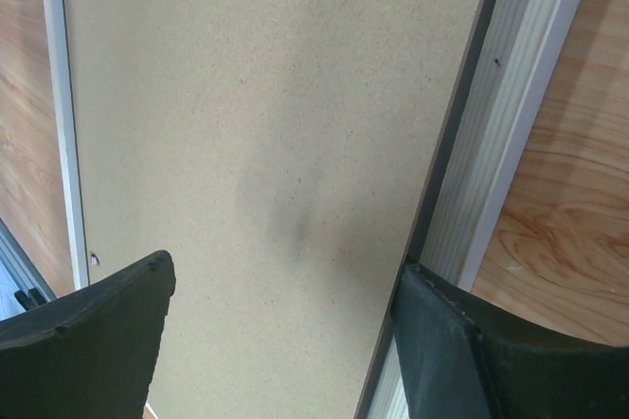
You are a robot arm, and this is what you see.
### what depth is the white strip at <62, 96> at
Measure in centimetres.
32 centimetres.

### Could you work out how far sideways the hand has to go to line up with the white strip at <62, 96> in centimetres?
18 centimetres to the left.

